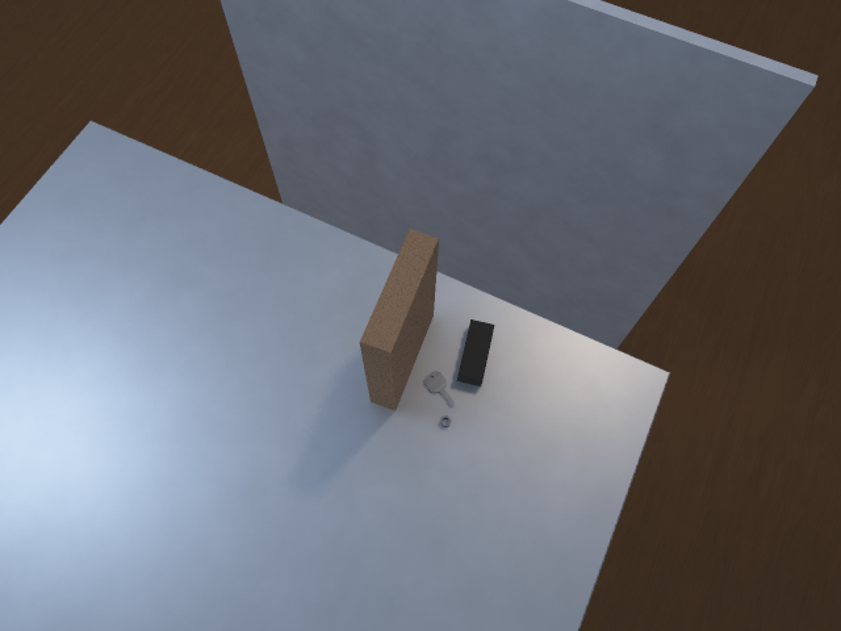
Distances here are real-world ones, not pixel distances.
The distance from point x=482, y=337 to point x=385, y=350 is 23.7 centimeters.
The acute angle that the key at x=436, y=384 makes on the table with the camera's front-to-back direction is 36°.
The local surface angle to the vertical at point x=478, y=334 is 90°.
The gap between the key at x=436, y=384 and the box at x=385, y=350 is 2.0 centimeters.
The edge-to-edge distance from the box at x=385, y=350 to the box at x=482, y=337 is 5.1 centimeters.
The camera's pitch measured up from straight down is 24°.
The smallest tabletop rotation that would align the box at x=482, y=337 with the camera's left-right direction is 76°.
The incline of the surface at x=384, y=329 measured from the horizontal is 0°.
